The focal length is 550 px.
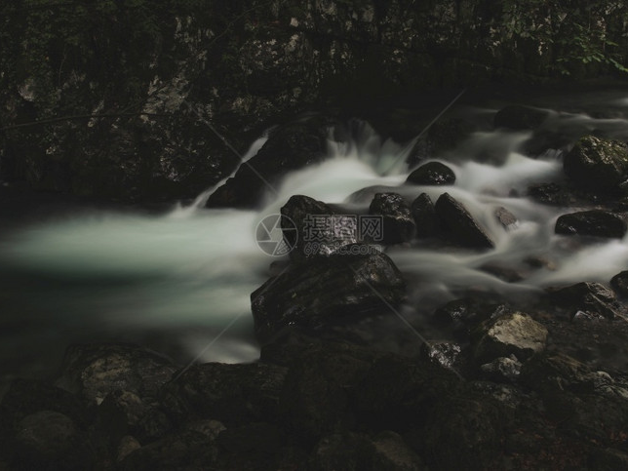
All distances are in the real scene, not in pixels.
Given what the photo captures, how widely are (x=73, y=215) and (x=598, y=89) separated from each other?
11520 mm

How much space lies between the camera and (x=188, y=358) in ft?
18.3

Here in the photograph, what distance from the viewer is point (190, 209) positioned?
1008 cm

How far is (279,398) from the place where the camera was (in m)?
3.74

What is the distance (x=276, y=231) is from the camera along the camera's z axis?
8.31m

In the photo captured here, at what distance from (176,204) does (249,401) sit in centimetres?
688

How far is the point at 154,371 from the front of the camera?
489 centimetres

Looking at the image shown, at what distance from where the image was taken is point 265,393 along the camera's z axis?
389cm

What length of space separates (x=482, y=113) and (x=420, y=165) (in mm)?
2421

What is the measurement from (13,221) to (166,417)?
24.7 ft

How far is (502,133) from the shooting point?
404 inches

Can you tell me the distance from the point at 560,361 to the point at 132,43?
30.0 ft

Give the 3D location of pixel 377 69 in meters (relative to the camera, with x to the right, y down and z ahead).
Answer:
(1.40, -3.63, 12.00)

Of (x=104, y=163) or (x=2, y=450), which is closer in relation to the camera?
(x=2, y=450)

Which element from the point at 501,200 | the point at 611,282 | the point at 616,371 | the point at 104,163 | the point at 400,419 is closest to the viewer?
the point at 400,419

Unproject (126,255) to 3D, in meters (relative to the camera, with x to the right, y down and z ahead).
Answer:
(-2.96, 0.31, 8.67)

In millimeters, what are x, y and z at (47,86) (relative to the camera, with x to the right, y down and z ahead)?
(-4993, -2793, 10320)

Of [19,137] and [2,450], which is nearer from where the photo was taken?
[2,450]

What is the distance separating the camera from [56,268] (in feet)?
26.9

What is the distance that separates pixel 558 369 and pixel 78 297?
226 inches

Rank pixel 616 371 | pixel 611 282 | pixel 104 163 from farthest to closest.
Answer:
1. pixel 104 163
2. pixel 611 282
3. pixel 616 371

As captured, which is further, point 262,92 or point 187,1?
point 262,92

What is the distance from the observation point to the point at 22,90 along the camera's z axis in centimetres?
1040
